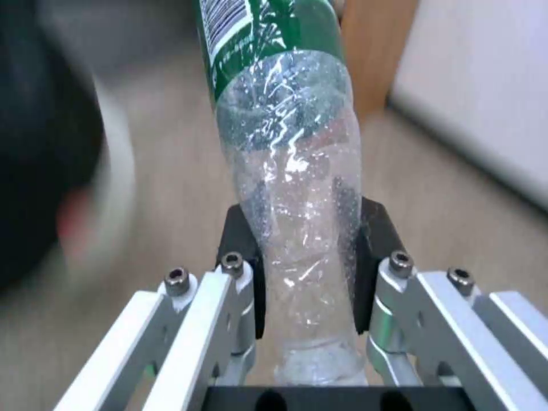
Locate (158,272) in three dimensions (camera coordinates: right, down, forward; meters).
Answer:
(-0.214, 0.090, 0.511)

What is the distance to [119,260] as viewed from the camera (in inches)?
20.31

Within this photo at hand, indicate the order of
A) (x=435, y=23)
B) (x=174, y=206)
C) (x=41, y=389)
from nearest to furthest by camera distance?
(x=41, y=389), (x=174, y=206), (x=435, y=23)

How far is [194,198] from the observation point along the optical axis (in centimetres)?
62.6

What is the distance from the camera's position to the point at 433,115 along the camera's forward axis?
795mm

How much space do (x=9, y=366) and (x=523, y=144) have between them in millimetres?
1053

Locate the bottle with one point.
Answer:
[291,188]

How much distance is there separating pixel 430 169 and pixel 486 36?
274 mm

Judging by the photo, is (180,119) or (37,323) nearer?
(37,323)

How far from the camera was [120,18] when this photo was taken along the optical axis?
0.733m

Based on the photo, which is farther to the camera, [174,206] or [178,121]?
[178,121]

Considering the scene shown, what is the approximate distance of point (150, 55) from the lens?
2.787 ft

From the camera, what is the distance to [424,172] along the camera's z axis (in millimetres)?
797

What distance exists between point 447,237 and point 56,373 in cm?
78.5

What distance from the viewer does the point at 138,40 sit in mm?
800

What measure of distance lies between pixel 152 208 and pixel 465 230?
0.738 meters

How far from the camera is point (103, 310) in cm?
46.1

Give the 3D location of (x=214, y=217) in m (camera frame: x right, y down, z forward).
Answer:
(-0.130, 0.018, 0.603)
